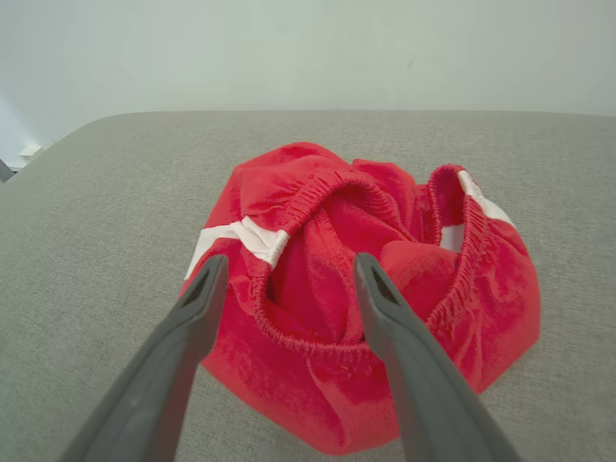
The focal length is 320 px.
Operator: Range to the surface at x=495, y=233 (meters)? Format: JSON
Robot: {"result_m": 0.169}
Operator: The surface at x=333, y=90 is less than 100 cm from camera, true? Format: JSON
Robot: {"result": true}
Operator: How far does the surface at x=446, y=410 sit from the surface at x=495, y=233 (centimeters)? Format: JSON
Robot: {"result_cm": 13.6}
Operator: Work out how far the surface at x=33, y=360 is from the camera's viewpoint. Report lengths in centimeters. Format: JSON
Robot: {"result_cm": 22.4}
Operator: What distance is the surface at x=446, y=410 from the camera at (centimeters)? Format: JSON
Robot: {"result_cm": 5.9}
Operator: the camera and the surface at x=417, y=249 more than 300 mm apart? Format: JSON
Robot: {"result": false}
